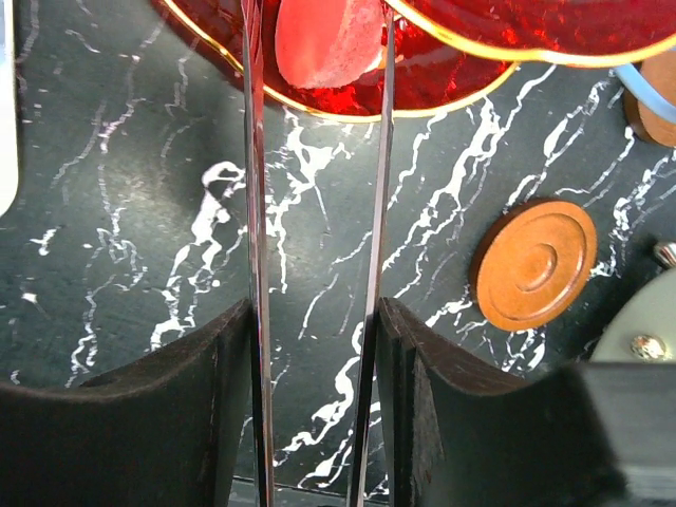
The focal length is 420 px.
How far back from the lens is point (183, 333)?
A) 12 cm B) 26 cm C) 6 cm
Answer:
B) 26 cm
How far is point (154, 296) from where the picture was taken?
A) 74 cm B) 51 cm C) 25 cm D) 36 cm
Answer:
C) 25 cm
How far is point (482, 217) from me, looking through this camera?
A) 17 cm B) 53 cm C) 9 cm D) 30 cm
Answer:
D) 30 cm
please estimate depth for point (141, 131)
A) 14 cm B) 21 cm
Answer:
B) 21 cm
